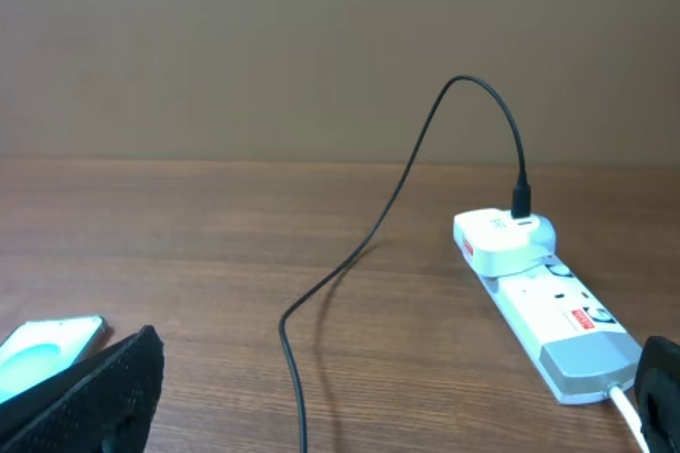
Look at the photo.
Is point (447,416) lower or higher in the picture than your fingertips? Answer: lower
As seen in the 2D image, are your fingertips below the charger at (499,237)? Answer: yes
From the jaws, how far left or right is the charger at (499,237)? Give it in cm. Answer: 7.3 right
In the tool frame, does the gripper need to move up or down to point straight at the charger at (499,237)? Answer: down
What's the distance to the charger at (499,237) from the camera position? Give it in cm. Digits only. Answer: 37.1
